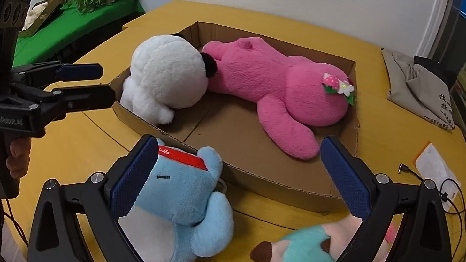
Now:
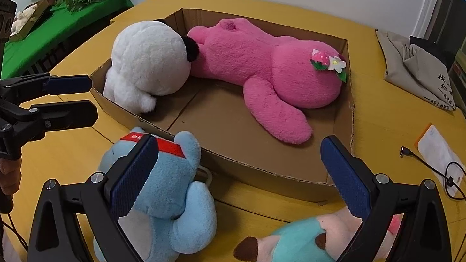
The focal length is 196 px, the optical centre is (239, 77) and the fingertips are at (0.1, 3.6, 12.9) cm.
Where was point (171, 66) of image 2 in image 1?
[191, 82]
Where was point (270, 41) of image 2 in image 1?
[284, 62]
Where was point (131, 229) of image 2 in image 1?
[156, 236]
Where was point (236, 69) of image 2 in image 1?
[252, 88]
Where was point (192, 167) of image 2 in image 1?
[214, 179]
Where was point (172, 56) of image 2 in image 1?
[192, 72]
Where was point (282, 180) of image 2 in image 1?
[292, 192]
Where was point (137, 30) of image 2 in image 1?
[158, 44]
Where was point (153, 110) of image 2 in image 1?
[171, 122]
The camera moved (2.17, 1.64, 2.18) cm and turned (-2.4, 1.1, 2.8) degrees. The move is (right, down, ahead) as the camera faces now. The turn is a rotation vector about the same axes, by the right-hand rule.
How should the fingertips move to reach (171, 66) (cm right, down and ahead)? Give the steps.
Match in image 1: (191, 82)
Lens distortion: too large to triangulate
Depth ≈ 30.0 cm
Right of the camera ≈ -10.9 cm
Down from the camera ≈ -1.9 cm
Offset = (right, down, depth) - fingertips = (-10.9, -1.9, 30.0) - (0.1, 3.6, 12.9) = (-11.0, -5.5, 17.1) cm
Is that point where the fingertips would close? no
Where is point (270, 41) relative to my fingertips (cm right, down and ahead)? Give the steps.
Match in image 1: (284, 62)
Lens distortion: small
Without the rotation = (284, 62) rotated by (2.4, -1.1, -2.8) degrees = (279, 52)
Disparity in y = 52 - 41 = 11 px
Pixels from centre = 52 - 77 = -25 px
Depth = (focal length · move down - pixels from centre · move ahead) / disparity = (196 · 1.64 - (-25) · 2.18) / 11 = (321.44 - (-54.5)) / 11 = 375.94 / 11 = 34.2 cm
Right of the camera ≈ 5.4 cm
Down from the camera ≈ -6.5 cm
Offset = (right, down, depth) - fingertips = (5.4, -6.5, 34.2) - (0.1, 3.6, 12.9) = (5.3, -10.1, 21.3) cm
Is that point where the fingertips would close? no
